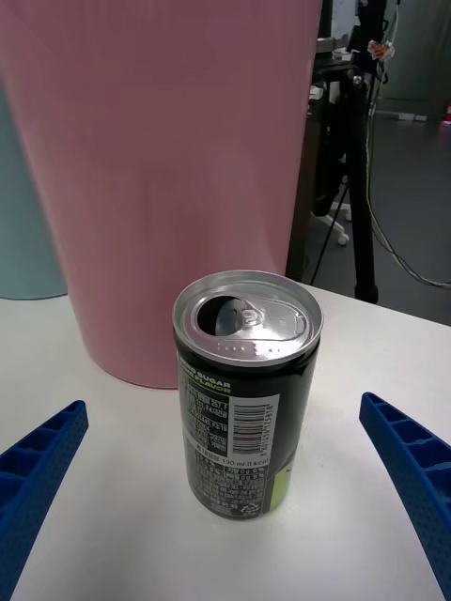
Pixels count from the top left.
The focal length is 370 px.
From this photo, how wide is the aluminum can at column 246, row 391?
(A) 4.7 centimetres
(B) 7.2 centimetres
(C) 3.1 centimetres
(A)
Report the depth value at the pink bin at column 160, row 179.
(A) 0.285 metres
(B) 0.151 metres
(B)
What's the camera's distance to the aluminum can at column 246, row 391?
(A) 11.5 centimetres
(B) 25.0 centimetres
(A)
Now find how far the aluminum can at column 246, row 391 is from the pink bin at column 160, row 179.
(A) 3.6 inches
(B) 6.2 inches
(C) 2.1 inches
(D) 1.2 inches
(A)
